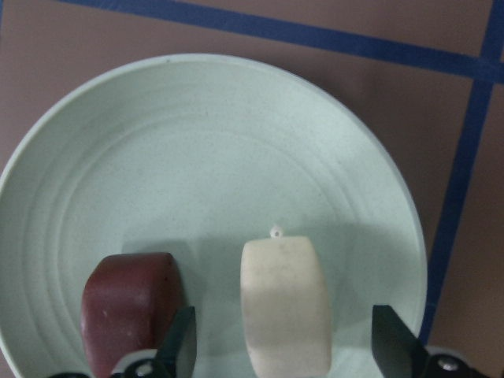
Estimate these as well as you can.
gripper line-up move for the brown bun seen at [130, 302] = Left 6.4 cm, up 1.2 cm.
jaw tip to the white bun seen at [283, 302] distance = 1.6 cm.
